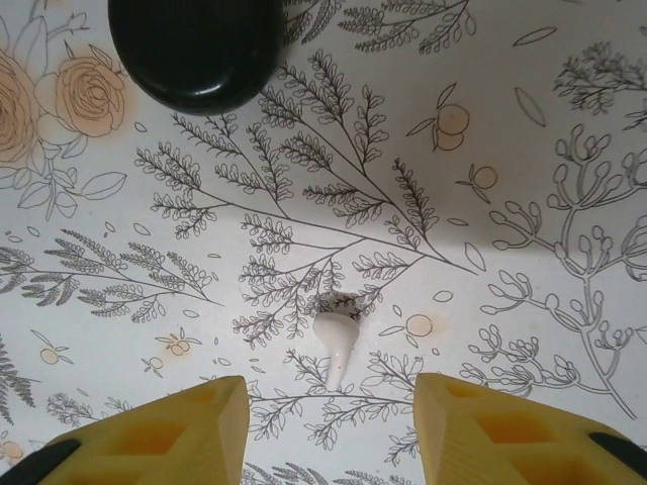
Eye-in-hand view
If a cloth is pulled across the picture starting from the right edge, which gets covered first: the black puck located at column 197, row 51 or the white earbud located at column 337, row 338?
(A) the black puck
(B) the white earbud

(B)

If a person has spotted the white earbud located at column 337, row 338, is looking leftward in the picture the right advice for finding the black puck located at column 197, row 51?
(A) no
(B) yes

(B)

